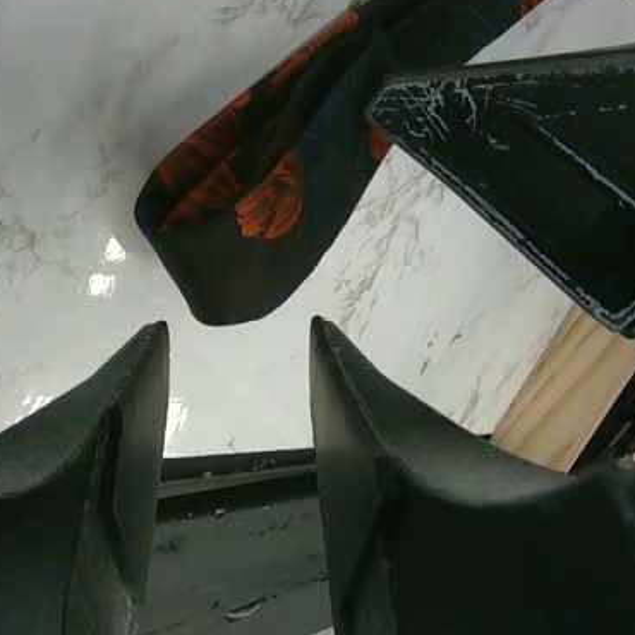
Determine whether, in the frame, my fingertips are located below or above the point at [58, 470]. Above
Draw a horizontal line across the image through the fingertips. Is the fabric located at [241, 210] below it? No
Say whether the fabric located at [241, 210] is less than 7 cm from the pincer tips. Yes
